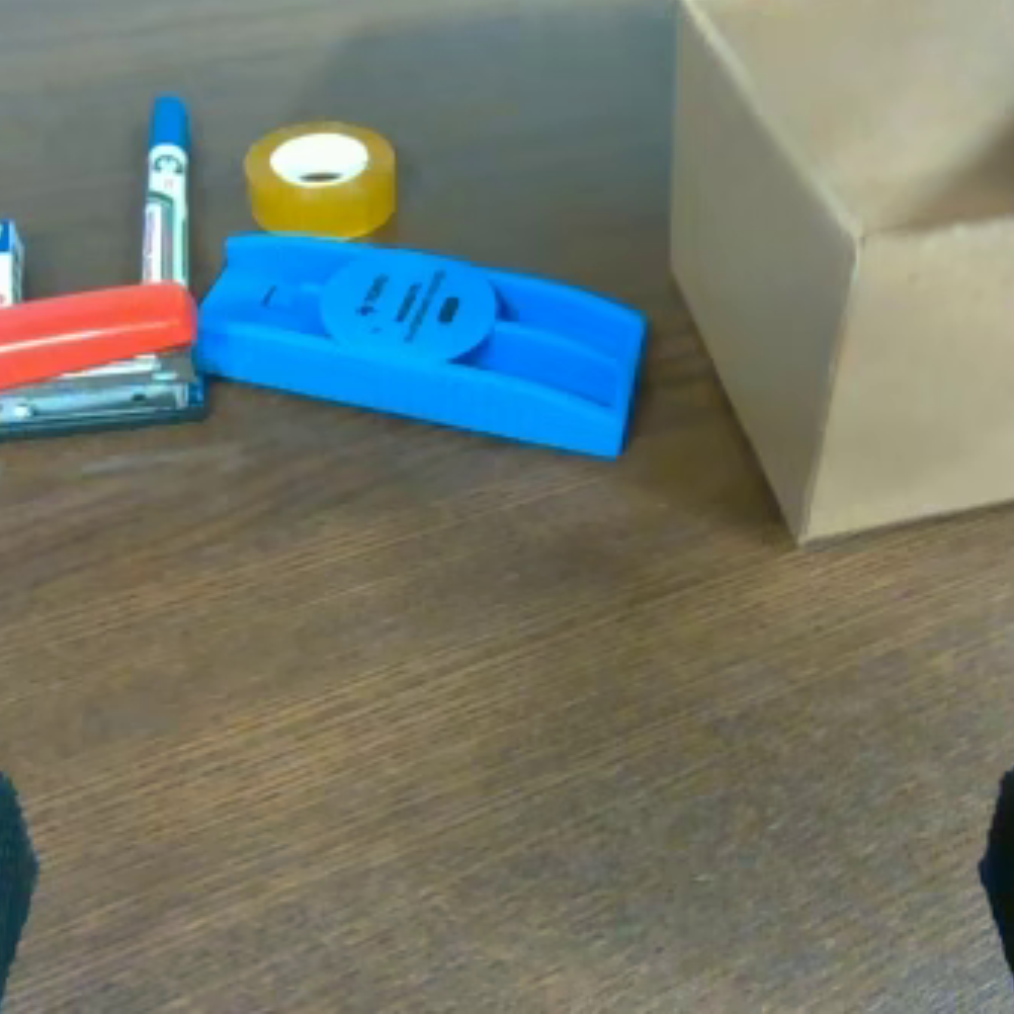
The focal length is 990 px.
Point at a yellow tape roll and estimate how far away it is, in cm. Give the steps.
Position in the image: (320, 165)
Edge pixels: (250, 180), (396, 180)
Size in the image = 396 − 250 = 146 px
Actual size ≈ 5.2 cm
Distance from the camera = focal length × actual size / size in the image = 990 × 5.2 / 146 = 35.3 cm
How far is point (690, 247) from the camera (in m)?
0.319
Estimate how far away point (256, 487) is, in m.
0.288
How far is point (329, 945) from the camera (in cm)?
20.7
